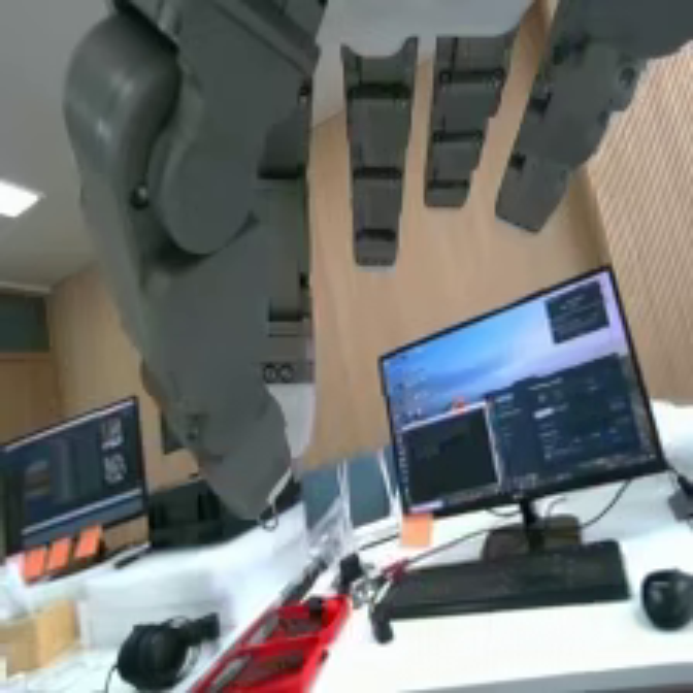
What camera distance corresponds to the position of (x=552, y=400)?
89.0cm

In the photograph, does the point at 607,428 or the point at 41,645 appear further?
the point at 41,645

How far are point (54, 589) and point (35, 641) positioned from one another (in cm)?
15.8

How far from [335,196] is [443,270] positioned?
86.1 centimetres

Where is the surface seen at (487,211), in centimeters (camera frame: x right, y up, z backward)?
(85.5, 63.1, -265.6)

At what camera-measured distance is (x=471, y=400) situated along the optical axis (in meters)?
0.97

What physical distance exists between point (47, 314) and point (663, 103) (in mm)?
5224

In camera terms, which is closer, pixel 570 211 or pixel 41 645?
pixel 41 645

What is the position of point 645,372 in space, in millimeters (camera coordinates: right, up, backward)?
(1438, -102, -2055)

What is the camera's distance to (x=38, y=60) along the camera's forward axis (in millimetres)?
2467

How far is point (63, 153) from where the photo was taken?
302.5 centimetres

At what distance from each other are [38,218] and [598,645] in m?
4.27

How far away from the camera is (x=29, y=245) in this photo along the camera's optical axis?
3.72 metres

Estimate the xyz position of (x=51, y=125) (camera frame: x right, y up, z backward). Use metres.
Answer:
(-2.018, 1.115, -2.827)

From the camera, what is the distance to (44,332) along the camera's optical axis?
4337mm

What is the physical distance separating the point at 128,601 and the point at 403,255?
218.0cm

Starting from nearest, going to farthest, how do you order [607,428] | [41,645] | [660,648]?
[660,648] → [607,428] → [41,645]

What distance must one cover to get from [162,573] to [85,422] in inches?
29.21

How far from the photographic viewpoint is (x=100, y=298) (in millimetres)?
4081

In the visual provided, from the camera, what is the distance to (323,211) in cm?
300.5

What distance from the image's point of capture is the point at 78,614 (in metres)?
1.21

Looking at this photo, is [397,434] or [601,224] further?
[601,224]

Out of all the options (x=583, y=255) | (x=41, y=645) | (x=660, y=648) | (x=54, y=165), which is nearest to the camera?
(x=660, y=648)
